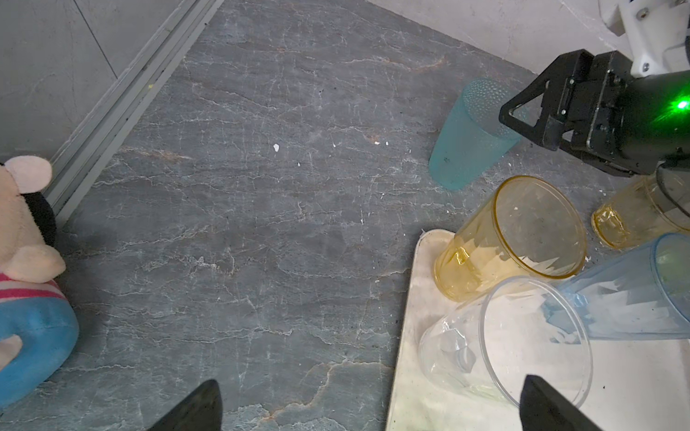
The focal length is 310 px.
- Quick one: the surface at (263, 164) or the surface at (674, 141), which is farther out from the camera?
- The surface at (263, 164)
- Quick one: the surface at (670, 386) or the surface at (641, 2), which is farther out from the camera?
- The surface at (670, 386)
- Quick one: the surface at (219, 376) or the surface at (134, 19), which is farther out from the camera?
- The surface at (134, 19)
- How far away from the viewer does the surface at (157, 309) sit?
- 298 mm
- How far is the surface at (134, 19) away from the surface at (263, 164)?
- 273 mm
